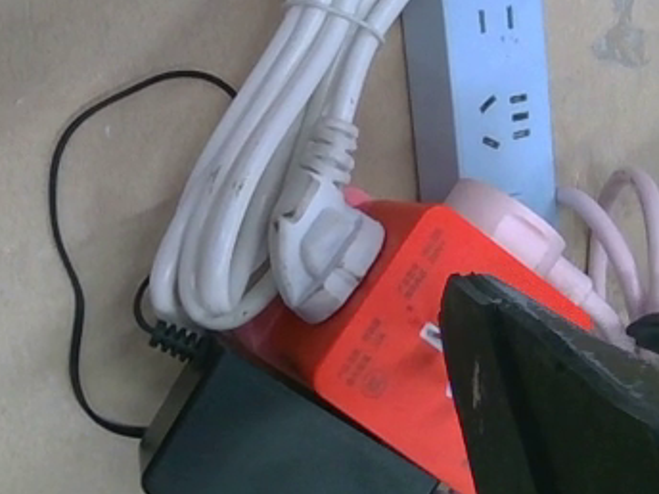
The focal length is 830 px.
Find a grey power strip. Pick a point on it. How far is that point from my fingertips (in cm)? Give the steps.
Where the fingertips would meet: pixel (206, 288), depth ≈ 14.8 cm
Grey power strip: pixel (472, 20), depth ≈ 27.6 cm
Forward = object depth - fingertip depth = 27.6 - 14.8 = 12.8 cm
Right of the fingertips ≈ 8.2 cm
Down from the fingertips ≈ -6.9 cm
Straight-line distance = sqrt(forward^2 + right^2 + down^2) = sqrt(12.8^2 + 8.2^2 + (-6.9)^2) = 16.7 cm
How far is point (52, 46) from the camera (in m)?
0.24
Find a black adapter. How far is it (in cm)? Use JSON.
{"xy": [263, 466], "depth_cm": 21.6}
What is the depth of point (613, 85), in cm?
34.6
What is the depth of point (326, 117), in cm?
23.2
